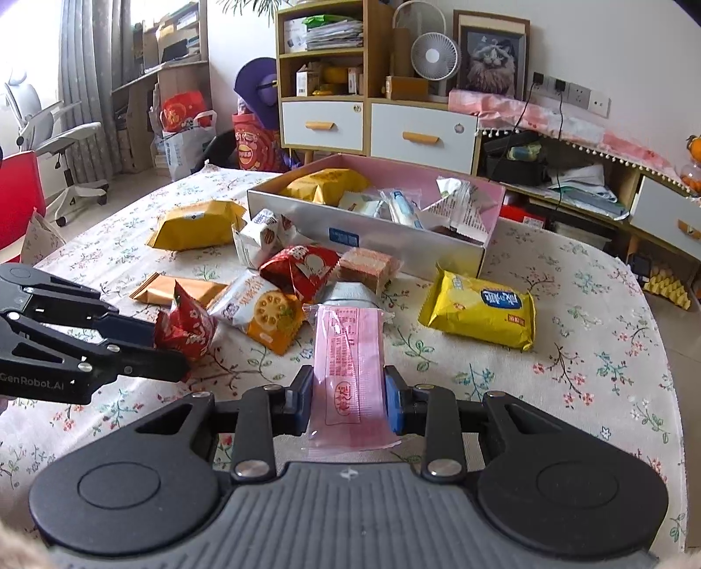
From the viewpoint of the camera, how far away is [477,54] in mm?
878

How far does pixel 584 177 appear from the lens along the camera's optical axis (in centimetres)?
78.0

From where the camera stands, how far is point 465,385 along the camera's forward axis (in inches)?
7.51

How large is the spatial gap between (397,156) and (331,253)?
3.054 feet

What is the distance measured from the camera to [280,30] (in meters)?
0.93

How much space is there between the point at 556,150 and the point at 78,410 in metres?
1.18

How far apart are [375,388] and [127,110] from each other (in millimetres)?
2604

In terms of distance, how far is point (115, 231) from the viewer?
0.39 m

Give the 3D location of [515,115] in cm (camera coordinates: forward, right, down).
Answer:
(77.7, 50.7, -55.3)

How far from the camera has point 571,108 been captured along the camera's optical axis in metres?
0.83

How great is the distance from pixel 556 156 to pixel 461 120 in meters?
0.33

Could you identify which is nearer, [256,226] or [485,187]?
[256,226]

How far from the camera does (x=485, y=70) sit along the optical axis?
35.56 inches

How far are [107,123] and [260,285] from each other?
2.54 meters

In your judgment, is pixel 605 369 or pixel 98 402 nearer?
pixel 98 402

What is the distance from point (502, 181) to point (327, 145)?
0.65 m

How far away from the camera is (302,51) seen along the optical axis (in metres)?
0.96

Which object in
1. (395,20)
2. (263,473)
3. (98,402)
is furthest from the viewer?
(395,20)

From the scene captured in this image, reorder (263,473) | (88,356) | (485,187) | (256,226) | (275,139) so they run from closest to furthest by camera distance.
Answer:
(263,473) < (88,356) < (256,226) < (485,187) < (275,139)

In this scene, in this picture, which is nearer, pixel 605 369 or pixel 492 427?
pixel 492 427

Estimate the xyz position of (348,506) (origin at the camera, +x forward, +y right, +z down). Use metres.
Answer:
(0.047, 0.000, 0.035)

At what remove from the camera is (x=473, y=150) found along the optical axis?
2.946ft

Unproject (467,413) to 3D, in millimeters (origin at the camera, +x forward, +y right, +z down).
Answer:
(83, 33, 32)
